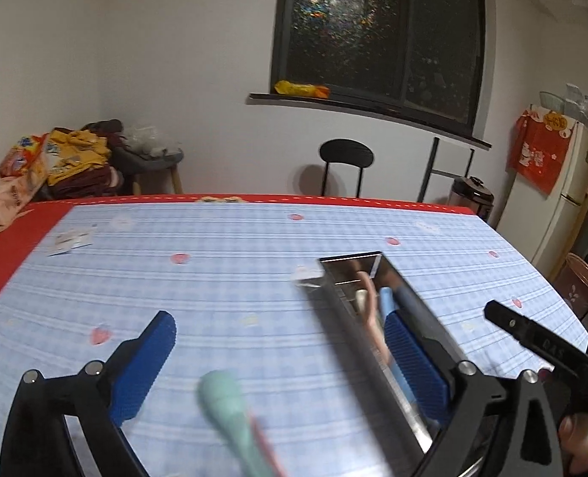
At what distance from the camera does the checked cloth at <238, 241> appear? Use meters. 0.404 meters
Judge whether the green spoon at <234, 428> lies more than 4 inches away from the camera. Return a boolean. true
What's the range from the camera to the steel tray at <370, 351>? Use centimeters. 21.3 centimeters
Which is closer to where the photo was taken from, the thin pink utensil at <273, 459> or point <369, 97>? the thin pink utensil at <273, 459>
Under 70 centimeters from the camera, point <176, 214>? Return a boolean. true
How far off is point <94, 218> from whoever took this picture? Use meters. 0.410 meters
